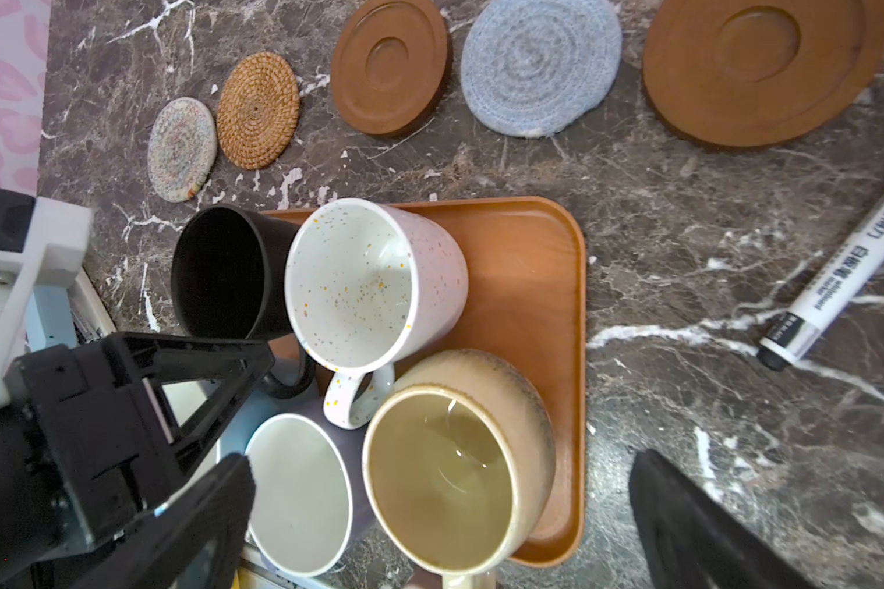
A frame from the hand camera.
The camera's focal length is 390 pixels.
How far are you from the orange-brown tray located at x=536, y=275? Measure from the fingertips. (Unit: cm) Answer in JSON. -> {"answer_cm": 18.6}
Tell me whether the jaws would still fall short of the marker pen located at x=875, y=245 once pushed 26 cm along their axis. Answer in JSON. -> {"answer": false}
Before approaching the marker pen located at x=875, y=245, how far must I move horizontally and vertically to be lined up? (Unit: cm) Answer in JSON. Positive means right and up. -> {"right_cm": 21.1, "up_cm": 0.5}
